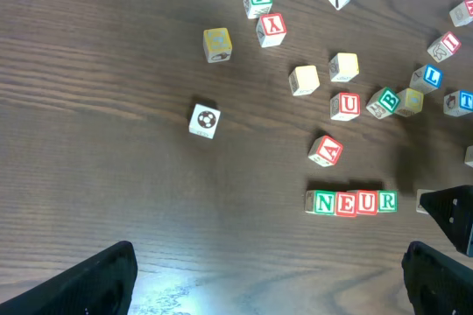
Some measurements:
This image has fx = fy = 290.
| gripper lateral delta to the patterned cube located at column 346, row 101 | 4.2 inches right |
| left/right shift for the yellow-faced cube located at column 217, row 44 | 2.5 inches left |
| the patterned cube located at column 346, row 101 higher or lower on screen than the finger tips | higher |
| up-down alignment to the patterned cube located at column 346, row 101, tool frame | 1.1 inches down |
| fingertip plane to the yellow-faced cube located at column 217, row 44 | 12.2 inches |
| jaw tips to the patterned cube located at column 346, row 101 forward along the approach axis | 12.3 inches |
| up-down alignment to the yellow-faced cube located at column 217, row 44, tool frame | 1.7 inches up |
